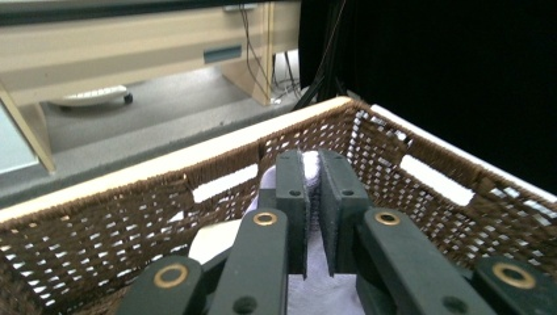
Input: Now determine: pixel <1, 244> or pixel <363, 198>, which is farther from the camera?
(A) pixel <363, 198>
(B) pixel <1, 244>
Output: (B) pixel <1, 244>
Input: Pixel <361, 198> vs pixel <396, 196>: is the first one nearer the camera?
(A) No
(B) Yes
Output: (B) Yes
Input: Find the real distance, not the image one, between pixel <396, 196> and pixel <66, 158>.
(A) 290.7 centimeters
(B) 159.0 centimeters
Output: (B) 159.0 centimeters
